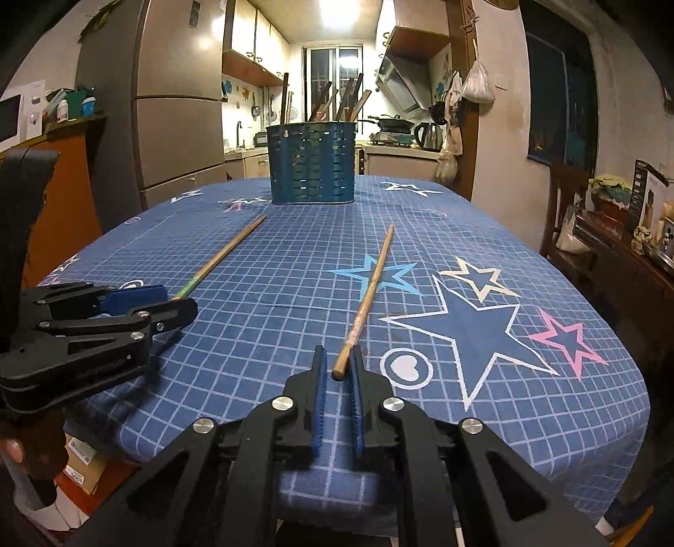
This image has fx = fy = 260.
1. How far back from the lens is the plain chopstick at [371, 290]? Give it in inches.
7.2 in
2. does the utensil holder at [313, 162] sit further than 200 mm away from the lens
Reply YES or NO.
YES
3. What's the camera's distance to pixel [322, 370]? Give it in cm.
10.9 cm
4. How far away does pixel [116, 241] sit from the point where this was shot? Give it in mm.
331 mm
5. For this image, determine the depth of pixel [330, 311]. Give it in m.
0.170 m
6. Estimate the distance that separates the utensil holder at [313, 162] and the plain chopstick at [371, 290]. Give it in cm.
29.0 cm
